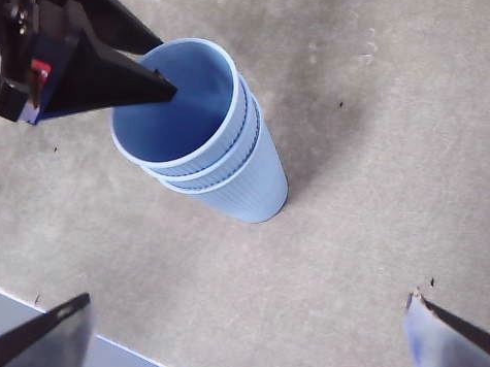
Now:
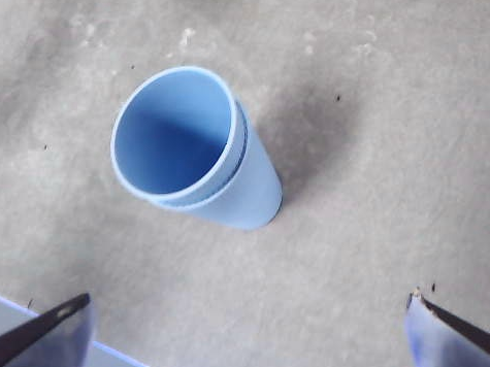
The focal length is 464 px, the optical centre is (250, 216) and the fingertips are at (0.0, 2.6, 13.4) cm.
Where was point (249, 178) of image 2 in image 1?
[256, 169]
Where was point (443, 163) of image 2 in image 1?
[441, 165]
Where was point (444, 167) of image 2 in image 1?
[442, 169]
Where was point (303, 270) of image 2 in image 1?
[306, 266]
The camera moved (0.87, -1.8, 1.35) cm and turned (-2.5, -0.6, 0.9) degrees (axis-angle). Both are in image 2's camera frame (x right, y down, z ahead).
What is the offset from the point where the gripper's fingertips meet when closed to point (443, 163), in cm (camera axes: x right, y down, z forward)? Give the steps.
Match in image 1: (441, 165)
Lens distortion: small
With the camera's turn undone = (441, 165) rotated by (2.5, 0.6, -0.9) degrees = (447, 141)
Shift in y = 141 − 163 = -22 px
Pixels from centre = 141 − 216 = -75 px
Depth = (focal length × move down − pixels from centre × move ahead) ÷ shift = (464 × (-1.8) − (-75) × 1.35) ÷ (-22) = (-835.2 − (-101.25)) ÷ (-22) = -733.95 ÷ (-22) = 33.4 cm
Right of the camera = (x − centre x) × depth ÷ focal length = (443 − 250) × 33.4 ÷ 464 = 13.9 cm
Down from the camera = (y − centre y) × depth ÷ focal length = (163 − 216) × 33.4 ÷ 464 = -3.8 cm
Offset = (right, down, depth) − fingertips = (13.9, -3.8, 33.4) − (0.0, 2.6, 13.4) = (13.9, -6.4, 20.0) cm
Between the fingers? no
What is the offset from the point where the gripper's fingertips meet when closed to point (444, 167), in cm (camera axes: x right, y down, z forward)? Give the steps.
Match in image 1: (442, 169)
Lens distortion: small
With the camera's turn undone = (442, 169) rotated by (2.5, 0.6, -0.9) degrees = (448, 145)
Shift in y = 145 − 167 = -22 px
Pixels from centre = 145 − 216 = -71 px
Depth = (focal length × move down − pixels from centre × move ahead) ÷ shift = (464 × (-1.8) − (-71) × 1.35) ÷ (-22) = (-835.2 − (-95.85)) ÷ (-22) = -739.35 ÷ (-22) = 33.6 cm
Right of the camera ≈ 13.9 cm
Down from the camera ≈ -3.5 cm
Offset = (right, down, depth) − fingertips = (13.9, -3.5, 33.6) − (0.0, 2.6, 13.4) = (13.9, -6.1, 20.2) cm
Between the fingers? no
